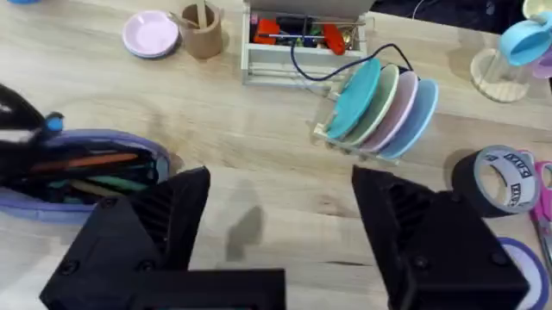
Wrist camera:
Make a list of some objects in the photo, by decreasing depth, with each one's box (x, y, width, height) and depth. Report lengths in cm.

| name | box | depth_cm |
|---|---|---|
| colorful plastic plate | [122, 11, 57, 47] | 47.5 |
| white tool box | [242, 0, 133, 88] | 47.5 |
| wooden cup | [182, 2, 41, 57] | 44.9 |
| black duct tape roll | [452, 146, 88, 72] | 44.3 |
| colorful plastic plate | [499, 11, 53, 54] | 44.1 |
| colorful plastic plate | [327, 59, 53, 81] | 39.2 |
| orange pencil | [31, 153, 107, 18] | 37.4 |
| dish rack | [311, 71, 127, 94] | 36.6 |
| colorful plastic plate | [342, 65, 57, 81] | 36.6 |
| colorful plastic plate | [380, 80, 58, 78] | 36.4 |
| colorful plastic plate | [361, 71, 57, 81] | 36.2 |
| purple pencil case | [0, 129, 170, 95] | 29.9 |

